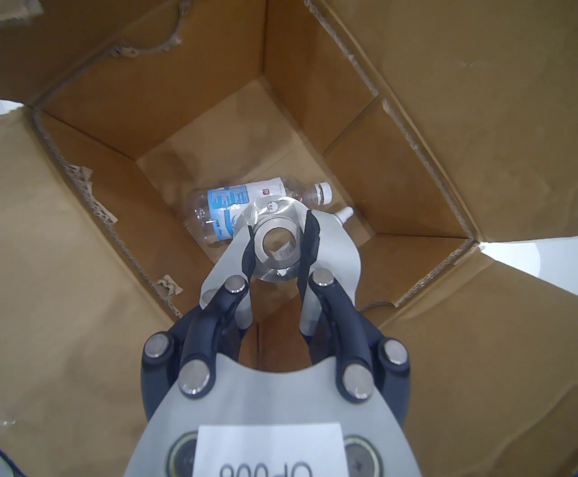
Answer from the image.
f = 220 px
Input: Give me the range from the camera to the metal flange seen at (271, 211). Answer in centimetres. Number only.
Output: 13.0
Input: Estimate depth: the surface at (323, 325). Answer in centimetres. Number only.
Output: 8.0
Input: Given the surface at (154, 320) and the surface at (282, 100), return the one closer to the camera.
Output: surface at (154, 320)
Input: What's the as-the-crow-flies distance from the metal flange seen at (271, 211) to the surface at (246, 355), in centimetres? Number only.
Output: 15.6
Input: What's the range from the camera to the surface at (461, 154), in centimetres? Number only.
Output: 14.9
